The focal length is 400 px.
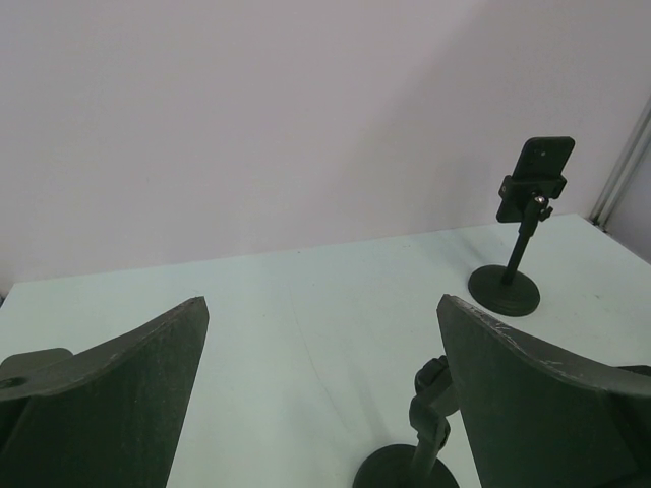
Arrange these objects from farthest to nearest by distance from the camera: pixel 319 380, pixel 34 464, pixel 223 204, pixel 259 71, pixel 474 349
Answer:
pixel 223 204 → pixel 259 71 → pixel 319 380 → pixel 474 349 → pixel 34 464

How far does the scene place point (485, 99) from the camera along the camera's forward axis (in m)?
0.66

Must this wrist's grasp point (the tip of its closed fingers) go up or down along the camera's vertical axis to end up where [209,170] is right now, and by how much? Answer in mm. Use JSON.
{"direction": "up", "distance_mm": 136}

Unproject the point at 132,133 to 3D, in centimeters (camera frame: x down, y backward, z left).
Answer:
(-15.8, -55.0, 27.4)

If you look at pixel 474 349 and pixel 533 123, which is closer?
pixel 474 349

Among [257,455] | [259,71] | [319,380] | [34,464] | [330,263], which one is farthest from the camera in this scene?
[330,263]

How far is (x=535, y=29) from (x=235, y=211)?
55.6 cm

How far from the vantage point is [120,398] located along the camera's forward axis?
0.285ft

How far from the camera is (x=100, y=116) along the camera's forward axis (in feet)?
1.73

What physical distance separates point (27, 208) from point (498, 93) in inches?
29.73

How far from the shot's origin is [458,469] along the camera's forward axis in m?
0.43

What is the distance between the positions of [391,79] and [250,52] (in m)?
0.21

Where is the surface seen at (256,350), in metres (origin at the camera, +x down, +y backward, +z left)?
(0.142, -0.546, 0.099)

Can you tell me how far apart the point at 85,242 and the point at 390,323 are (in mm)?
493

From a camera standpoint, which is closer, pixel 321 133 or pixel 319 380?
pixel 319 380

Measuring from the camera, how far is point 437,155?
70.1 cm

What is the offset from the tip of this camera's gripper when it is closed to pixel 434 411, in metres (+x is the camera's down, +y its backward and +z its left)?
(0.088, -0.106, -0.070)

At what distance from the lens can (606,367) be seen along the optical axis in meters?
0.08

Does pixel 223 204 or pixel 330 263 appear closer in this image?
pixel 223 204

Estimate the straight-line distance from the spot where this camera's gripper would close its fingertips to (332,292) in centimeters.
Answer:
50.1

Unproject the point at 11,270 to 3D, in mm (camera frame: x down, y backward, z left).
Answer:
(37, -621, 501)

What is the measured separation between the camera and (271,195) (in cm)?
66.2

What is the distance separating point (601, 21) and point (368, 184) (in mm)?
452

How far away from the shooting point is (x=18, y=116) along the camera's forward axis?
1.651ft

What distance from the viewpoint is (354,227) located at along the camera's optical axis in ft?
2.45

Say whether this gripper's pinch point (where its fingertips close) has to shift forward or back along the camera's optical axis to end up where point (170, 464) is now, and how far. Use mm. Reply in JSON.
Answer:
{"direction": "back", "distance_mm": 37}

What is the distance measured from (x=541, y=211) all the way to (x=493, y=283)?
0.15m
